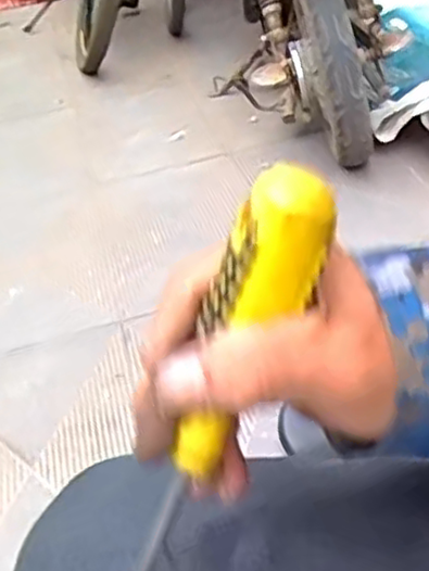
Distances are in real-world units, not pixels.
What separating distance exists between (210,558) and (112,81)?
1979mm

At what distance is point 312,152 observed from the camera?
5.699 ft

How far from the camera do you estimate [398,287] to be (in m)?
0.25

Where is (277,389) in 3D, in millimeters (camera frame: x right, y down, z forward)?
(18, 30, 220)

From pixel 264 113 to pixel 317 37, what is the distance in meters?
0.40

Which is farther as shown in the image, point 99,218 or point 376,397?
point 99,218

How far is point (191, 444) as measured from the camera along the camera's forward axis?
256 mm

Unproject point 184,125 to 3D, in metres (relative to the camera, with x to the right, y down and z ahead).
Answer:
(-0.073, -0.385, 1.786)

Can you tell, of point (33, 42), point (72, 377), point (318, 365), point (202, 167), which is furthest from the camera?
point (33, 42)

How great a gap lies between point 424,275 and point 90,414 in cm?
77.5

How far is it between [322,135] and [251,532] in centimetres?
147.0

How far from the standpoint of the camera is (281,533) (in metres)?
0.32

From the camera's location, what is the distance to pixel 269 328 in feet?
0.75

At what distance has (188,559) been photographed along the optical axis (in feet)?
0.99

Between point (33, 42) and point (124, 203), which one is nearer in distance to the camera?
point (124, 203)

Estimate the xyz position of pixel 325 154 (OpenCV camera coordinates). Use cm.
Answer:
(26.3, -31.1, 175.8)

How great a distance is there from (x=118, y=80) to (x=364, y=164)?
95.6cm

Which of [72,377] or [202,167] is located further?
[202,167]

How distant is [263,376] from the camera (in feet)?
0.72

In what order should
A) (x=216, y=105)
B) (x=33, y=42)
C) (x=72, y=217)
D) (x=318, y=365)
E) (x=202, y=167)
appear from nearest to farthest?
(x=318, y=365) < (x=72, y=217) < (x=202, y=167) < (x=216, y=105) < (x=33, y=42)

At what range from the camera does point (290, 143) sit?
5.608 ft

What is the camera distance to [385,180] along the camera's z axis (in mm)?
1414

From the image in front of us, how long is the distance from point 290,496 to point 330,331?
0.12 meters
